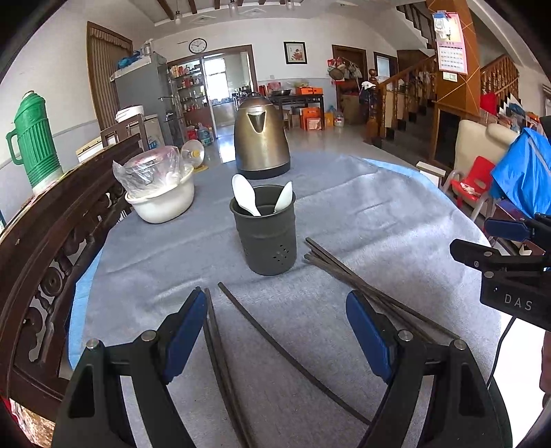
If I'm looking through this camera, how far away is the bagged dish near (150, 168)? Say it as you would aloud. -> Thirty-six centimetres.
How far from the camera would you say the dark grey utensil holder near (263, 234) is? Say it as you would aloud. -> Twenty-five centimetres.
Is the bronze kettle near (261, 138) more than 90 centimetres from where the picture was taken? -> Nope.
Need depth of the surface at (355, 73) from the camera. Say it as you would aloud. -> Three hundred sixty-seven centimetres.
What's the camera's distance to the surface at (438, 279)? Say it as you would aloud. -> Twenty-four centimetres.
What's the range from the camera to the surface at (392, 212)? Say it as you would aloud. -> Thirty-seven centimetres.
